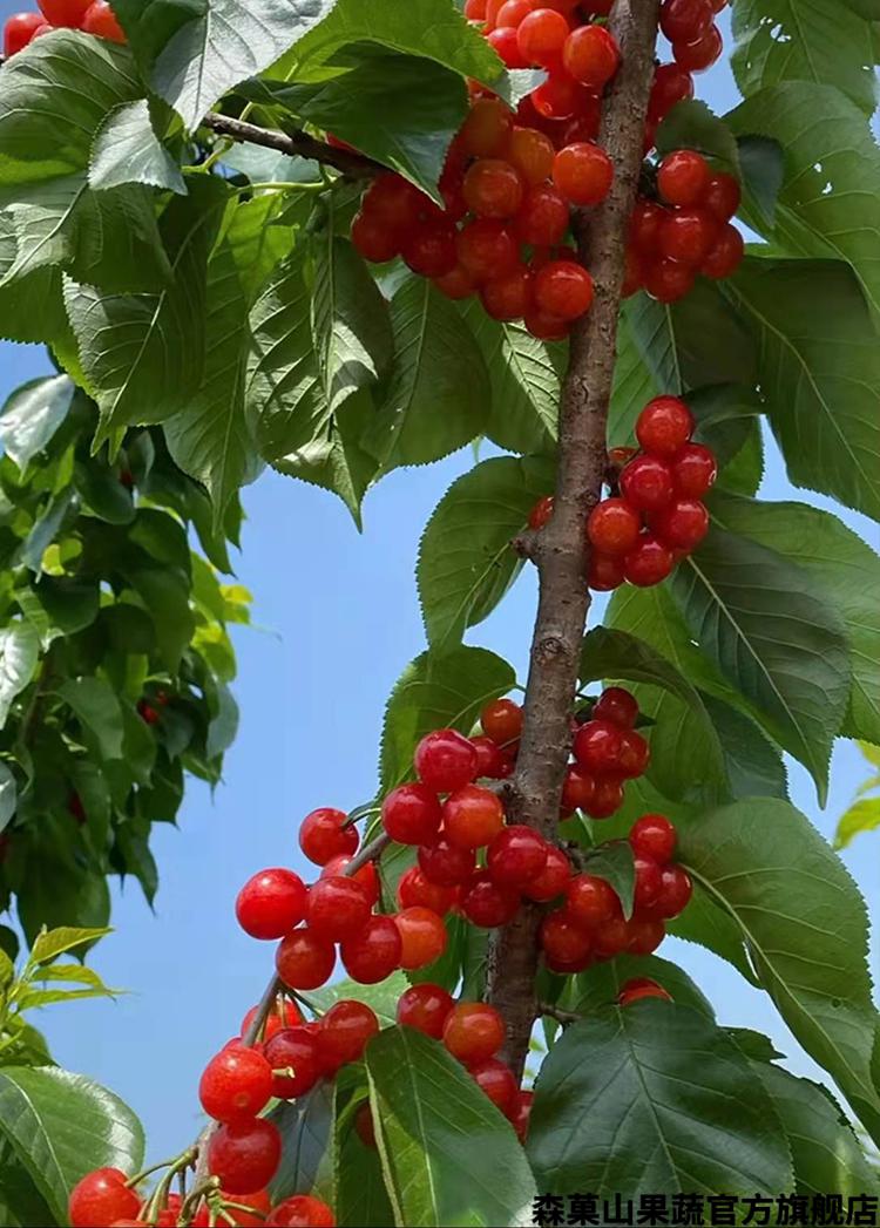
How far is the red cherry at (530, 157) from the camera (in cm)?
55.1
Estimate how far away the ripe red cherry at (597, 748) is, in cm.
53.2
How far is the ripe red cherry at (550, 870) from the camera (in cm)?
48.9
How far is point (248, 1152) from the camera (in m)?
0.435
